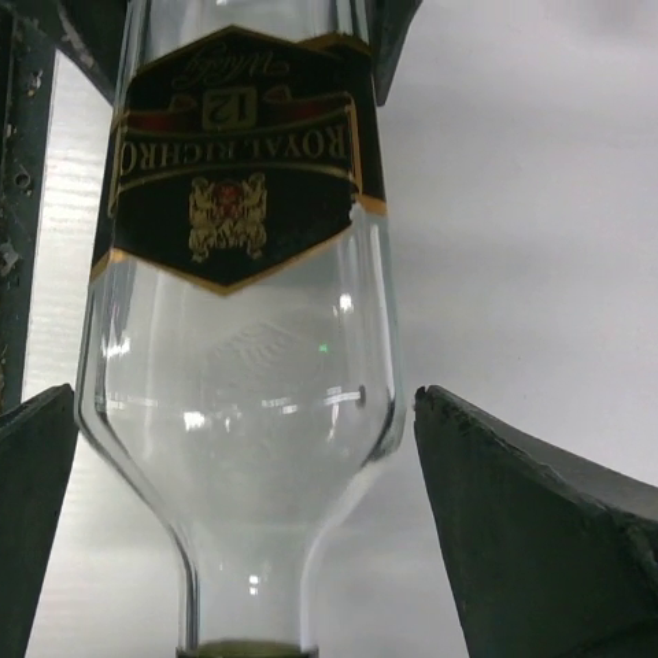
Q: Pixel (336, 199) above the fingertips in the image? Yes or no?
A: Yes.
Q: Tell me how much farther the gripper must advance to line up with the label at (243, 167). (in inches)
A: About 0.9 in.
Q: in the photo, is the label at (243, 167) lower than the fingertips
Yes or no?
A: No.
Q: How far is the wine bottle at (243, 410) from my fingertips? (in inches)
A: About 1.4 in.
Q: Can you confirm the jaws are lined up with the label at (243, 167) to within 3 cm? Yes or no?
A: No.
